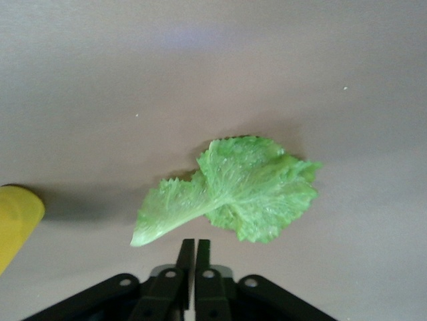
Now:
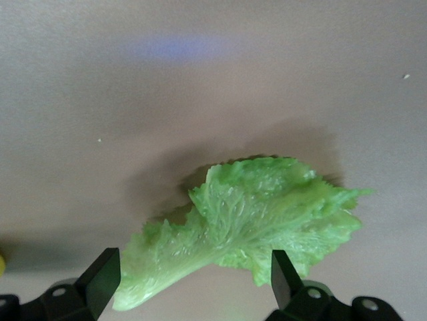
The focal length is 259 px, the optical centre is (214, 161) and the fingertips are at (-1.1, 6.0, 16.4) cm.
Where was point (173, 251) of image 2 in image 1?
[180, 202]
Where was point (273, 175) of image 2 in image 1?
[255, 151]
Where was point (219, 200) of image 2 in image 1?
[216, 166]
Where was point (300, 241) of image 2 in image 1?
[273, 205]
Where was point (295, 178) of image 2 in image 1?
[271, 154]
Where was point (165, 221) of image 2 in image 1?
[176, 179]
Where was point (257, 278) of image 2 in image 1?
[240, 232]
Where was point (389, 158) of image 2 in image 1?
[336, 146]
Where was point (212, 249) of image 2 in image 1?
[209, 202]
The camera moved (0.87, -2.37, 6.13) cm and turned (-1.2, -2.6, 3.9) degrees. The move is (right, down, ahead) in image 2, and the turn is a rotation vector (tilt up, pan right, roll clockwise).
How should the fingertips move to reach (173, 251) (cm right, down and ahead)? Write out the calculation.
Same point in image 1: (180, 202)
Lens distortion: small
Corrected for the turn = (180, 202) rotated by (1.2, 2.6, -3.9) degrees = (195, 198)
Disparity in y = 198 - 251 = -53 px
Pixels from centre = 198 - 161 = 37 px
Depth = (focal length · move down - pixels from centre · move ahead) / disparity = (259 · (-2.37) - 37 · 6.13) / (-53) = (-613.83 - 226.81) / (-53) = -840.64 / (-53) = 15.9 cm
Right of the camera = (x - centre x) · depth / focal length = (173 - 214) · 15.9 / 259 = -2.5 cm
Down from the camera = (y - centre y) · depth / focal length = (251 - 161) · 15.9 / 259 = 5.5 cm
From the fingertips = (right, down, depth) - fingertips = (-2.5, 5.5, 15.9) - (-1.1, 6.0, 16.4) = (-1.4, -0.5, -0.5) cm
Between the fingers? yes
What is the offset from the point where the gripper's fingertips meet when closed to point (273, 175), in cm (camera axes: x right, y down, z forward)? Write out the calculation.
Same point in image 1: (255, 151)
Lens distortion: small
Corrected for the turn = (255, 151) rotated by (1.2, 2.6, -3.9) degrees = (266, 142)
Disparity in y = 142 - 175 = -33 px
Pixels from centre = 142 - 161 = -19 px
Depth = (focal length · move down - pixels from centre · move ahead) / disparity = (259 · (-2.37) - (-19) · 6.13) / (-33) = (-613.83 - (-116.47)) / (-33) = -497.36 / (-33) = 15.1 cm
Right of the camera = (x - centre x) · depth / focal length = (273 - 214) · 15.1 / 259 = 3.4 cm
Down from the camera = (y - centre y) · depth / focal length = (175 - 161) · 15.1 / 259 = 0.8 cm
From the fingertips = (right, down, depth) - fingertips = (3.4, 0.8, 15.1) - (-1.1, 6.0, 16.4) = (4.5, -5.2, -1.3) cm
Between the fingers? no
